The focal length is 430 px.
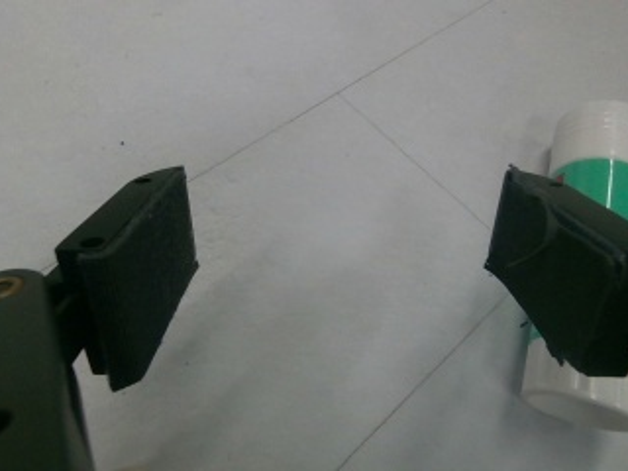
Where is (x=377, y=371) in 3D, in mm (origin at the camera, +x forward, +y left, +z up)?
(116, -17, -37)

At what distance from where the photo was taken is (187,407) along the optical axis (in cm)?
10.9

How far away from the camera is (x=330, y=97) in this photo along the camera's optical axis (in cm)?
16.1

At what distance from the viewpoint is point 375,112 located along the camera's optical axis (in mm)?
159

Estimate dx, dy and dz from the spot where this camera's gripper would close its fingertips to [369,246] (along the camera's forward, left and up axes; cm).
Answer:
(2.6, -1.3, -0.8)

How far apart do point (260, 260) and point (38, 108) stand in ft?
0.32

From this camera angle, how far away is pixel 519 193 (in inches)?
3.57

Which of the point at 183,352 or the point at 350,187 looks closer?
the point at 183,352

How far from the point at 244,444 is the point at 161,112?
0.11 metres

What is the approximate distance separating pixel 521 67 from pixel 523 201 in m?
0.11

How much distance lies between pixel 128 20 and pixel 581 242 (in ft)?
0.59

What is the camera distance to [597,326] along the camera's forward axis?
0.238ft

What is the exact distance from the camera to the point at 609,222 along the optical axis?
7.5 cm

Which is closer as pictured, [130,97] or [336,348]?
[336,348]

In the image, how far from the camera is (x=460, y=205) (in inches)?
5.60

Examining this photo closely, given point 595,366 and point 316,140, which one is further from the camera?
point 316,140

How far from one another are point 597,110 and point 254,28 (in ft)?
0.43

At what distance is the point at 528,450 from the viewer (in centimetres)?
11.0

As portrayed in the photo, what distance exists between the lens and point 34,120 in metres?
0.15

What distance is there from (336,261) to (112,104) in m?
0.10

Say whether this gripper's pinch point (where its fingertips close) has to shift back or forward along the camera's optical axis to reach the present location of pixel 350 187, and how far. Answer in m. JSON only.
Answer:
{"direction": "forward", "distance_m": 0.035}

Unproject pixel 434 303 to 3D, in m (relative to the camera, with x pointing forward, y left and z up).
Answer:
(0.126, -0.036, -0.020)

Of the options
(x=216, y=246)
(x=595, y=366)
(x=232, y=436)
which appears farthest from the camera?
(x=216, y=246)

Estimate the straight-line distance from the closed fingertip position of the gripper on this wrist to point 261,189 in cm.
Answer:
4.1

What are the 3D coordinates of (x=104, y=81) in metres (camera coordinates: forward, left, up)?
(0.157, 0.078, 0.057)

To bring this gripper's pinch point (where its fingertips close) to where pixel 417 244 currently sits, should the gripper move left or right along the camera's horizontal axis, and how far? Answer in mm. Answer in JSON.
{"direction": "right", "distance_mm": 28}

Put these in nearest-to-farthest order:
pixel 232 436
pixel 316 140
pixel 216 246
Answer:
pixel 232 436 < pixel 216 246 < pixel 316 140
